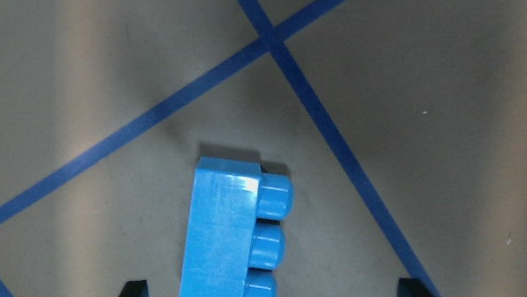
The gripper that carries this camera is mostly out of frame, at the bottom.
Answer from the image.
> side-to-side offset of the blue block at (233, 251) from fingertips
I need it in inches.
0.7 in to the left
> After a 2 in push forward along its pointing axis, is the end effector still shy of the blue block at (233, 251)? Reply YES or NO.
YES
